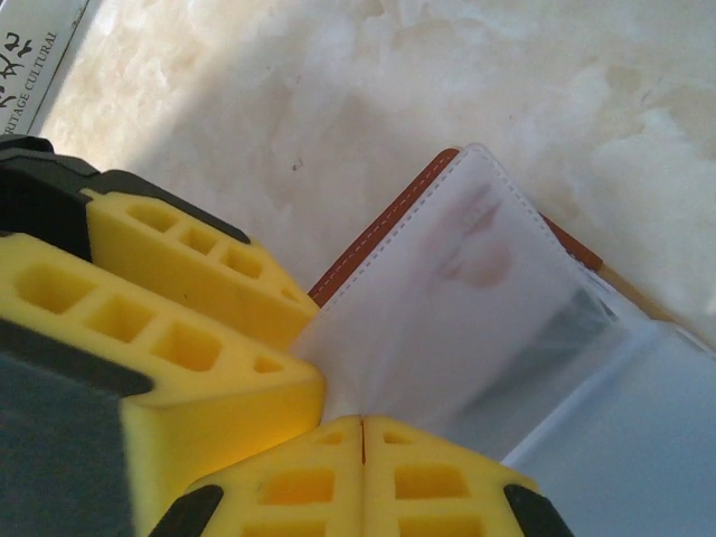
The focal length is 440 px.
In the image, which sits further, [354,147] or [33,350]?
[354,147]

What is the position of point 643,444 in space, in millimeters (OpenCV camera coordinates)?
(63, 38, 96)

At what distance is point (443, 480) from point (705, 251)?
0.084 m

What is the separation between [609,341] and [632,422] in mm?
18

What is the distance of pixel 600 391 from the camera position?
0.103 meters

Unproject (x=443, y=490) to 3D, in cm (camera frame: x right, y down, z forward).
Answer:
(1.4, 3.5, 7.1)

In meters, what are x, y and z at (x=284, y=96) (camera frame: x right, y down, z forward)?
(-0.031, -0.075, 0.186)

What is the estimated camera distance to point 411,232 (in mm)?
106

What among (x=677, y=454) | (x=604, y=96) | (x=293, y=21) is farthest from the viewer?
(x=293, y=21)

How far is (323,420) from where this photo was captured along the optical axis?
10.1cm

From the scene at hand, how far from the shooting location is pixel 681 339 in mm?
100

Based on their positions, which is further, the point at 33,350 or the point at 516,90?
the point at 516,90

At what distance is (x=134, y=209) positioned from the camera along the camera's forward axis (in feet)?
0.335

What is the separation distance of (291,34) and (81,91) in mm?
184

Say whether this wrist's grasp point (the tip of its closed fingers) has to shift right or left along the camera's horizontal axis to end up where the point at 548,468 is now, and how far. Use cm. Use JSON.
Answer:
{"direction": "right", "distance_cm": 4.5}

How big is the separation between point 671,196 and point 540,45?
59mm

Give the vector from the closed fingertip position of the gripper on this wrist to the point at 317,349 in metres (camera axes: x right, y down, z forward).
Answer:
(-0.010, -0.018, 0.009)

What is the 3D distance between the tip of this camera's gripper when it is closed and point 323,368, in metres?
0.018

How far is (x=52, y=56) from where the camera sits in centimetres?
30.7

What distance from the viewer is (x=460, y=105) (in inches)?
5.58

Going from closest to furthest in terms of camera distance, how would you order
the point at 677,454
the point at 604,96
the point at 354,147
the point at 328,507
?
the point at 328,507 → the point at 677,454 → the point at 604,96 → the point at 354,147

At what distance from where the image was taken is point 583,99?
122 mm

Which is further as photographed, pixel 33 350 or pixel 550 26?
pixel 550 26

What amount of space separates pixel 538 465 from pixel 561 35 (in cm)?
12.0

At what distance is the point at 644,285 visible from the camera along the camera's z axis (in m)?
0.107

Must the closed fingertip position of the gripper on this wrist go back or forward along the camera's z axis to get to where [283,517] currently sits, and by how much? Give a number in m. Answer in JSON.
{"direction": "back", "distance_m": 0.035}

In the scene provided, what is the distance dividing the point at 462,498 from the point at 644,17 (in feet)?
0.428
